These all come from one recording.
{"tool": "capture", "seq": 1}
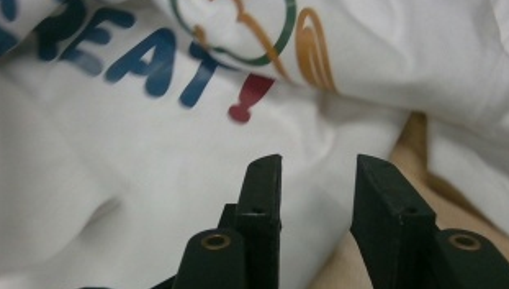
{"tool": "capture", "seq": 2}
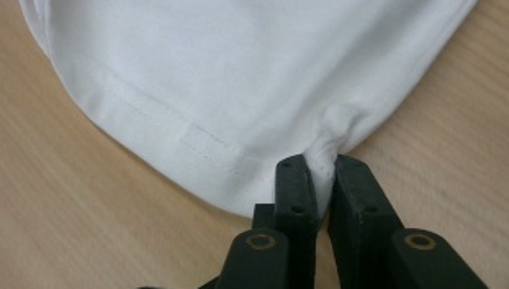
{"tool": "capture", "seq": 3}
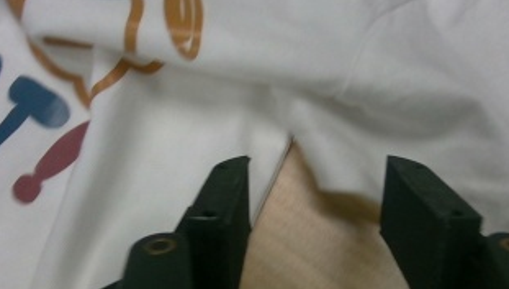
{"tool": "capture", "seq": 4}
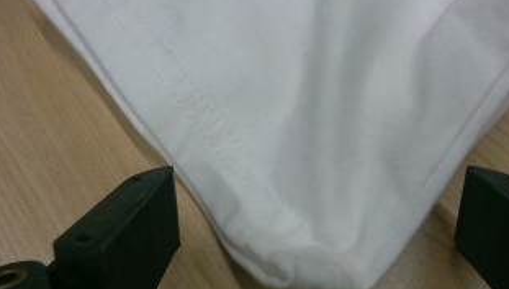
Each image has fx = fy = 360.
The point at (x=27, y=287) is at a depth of 2.3 inches.
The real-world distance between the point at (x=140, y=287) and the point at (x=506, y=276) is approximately 3.0 inches.
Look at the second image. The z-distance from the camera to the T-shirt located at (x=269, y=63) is 4.9 inches.
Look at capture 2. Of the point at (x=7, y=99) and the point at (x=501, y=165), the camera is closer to the point at (x=501, y=165).
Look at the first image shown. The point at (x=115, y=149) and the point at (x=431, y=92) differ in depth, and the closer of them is the point at (x=431, y=92).
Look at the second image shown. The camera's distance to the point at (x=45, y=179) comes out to 5.8 inches.
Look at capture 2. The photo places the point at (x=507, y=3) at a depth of 5.0 inches.
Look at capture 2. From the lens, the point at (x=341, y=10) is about 4.8 inches away.
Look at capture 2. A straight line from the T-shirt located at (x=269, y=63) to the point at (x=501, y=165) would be 3.4 inches long.
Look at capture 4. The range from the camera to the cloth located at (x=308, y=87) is 5.0 inches.
